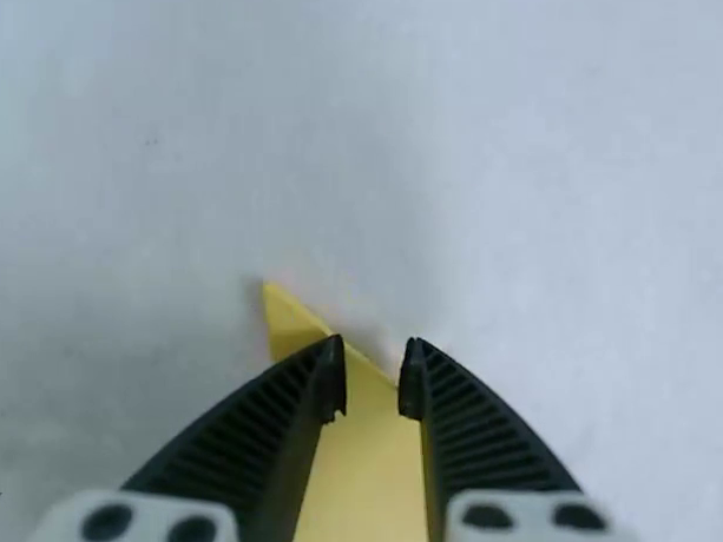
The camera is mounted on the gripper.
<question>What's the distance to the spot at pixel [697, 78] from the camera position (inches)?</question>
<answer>Approx. 6 inches</answer>
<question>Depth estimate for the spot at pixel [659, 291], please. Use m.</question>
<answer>Approx. 0.15 metres</answer>
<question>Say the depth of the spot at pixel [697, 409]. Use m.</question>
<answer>Approx. 0.16 metres</answer>
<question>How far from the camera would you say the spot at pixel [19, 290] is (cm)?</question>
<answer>Approx. 14 centimetres</answer>
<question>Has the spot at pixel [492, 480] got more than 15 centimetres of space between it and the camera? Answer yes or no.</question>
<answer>No</answer>
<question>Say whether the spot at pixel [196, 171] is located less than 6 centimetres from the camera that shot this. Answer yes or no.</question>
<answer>No</answer>
